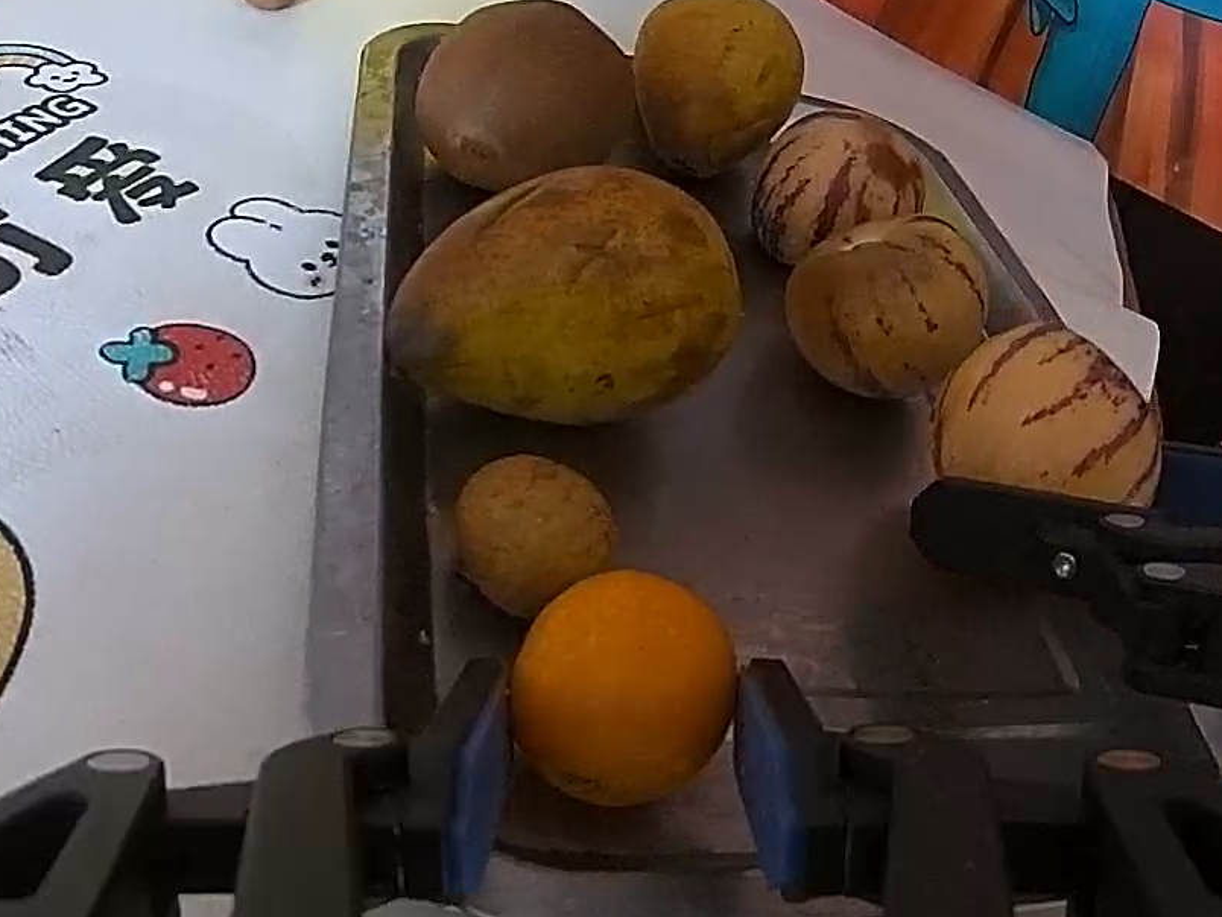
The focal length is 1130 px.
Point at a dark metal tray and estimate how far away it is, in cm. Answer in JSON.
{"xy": [766, 491], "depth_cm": 24.0}
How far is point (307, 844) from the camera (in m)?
0.081
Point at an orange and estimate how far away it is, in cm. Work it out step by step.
Position in the image: (623, 683)
Endpoints: (580, 799), (668, 579)
Size in pixels = sqrt((668 - 580)**2 + (799 - 579)**2) = 237 px
Actual size ~ 3.2 cm
Depth = focal length * actual size / size in pixels = 1130 * 3.2 / 237 = 15.3 cm
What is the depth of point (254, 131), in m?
0.291
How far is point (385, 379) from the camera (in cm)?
20.8
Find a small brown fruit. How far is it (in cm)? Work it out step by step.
Position in the image: (531, 519)
Endpoints: (460, 572), (593, 487)
Size in pixels = sqrt((593 - 460)**2 + (572 - 487)**2) = 158 px
Actual size ~ 2.6 cm
Depth = focal length * actual size / size in pixels = 1130 * 2.6 / 158 = 18.6 cm
